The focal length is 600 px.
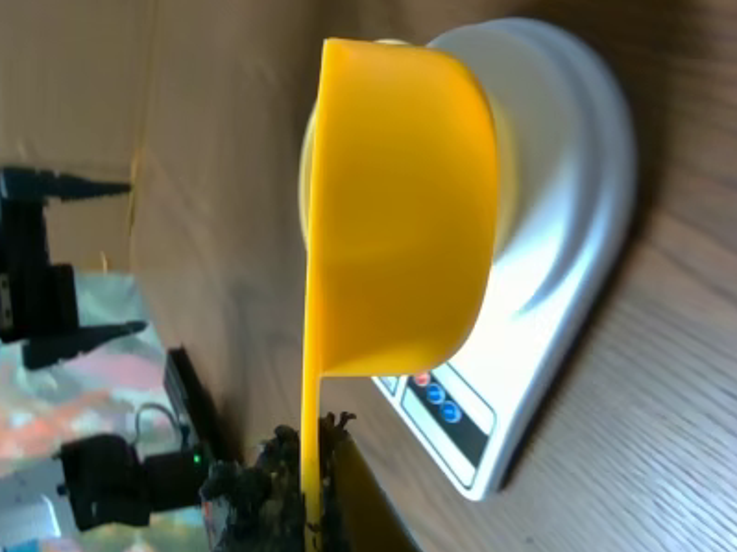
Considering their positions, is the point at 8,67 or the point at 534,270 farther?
the point at 8,67

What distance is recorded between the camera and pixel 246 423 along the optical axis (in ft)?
1.971

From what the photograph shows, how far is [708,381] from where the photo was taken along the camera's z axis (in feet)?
0.770

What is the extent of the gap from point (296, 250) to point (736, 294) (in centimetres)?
33.4

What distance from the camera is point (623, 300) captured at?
26.1 centimetres

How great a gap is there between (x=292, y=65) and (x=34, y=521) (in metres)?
0.476

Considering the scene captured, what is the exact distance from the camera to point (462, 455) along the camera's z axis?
1.043ft

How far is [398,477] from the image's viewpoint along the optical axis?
1.288 feet

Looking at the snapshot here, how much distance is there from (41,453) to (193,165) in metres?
0.824

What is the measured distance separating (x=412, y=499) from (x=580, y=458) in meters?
0.134

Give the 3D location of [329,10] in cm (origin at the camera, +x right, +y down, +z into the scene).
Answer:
(-3.0, -20.1, 44.9)

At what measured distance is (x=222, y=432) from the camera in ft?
2.159

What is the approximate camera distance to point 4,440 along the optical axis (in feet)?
3.695

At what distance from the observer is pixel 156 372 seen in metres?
1.224

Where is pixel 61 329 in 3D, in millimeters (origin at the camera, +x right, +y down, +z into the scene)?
(-219, 39, 404)

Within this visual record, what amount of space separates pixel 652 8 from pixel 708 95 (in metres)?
0.044

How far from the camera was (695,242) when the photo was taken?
23.7 cm

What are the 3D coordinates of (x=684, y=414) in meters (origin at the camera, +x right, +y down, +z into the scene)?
(0.118, 0.052, 0.242)

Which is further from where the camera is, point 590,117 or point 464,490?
point 464,490

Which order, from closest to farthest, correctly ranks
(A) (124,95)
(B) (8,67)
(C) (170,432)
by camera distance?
(C) (170,432)
(B) (8,67)
(A) (124,95)

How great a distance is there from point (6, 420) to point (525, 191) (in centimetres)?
120.4

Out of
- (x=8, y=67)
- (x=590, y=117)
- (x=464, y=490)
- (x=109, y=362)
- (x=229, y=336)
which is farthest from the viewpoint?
(x=109, y=362)

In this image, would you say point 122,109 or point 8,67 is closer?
point 8,67
